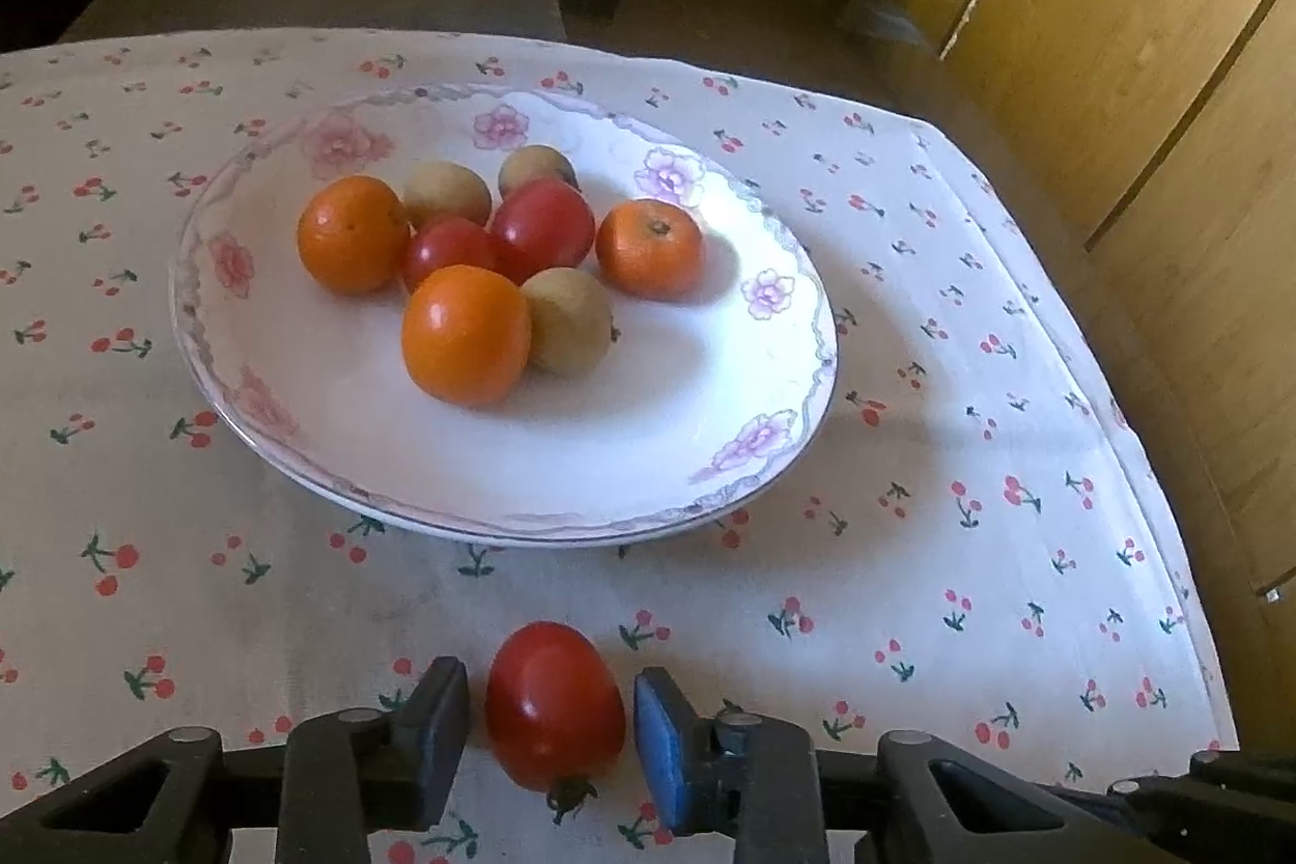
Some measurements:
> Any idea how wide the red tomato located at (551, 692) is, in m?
0.028
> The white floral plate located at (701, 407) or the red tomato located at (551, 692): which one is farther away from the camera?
white floral plate
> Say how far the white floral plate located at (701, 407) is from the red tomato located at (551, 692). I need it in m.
0.105
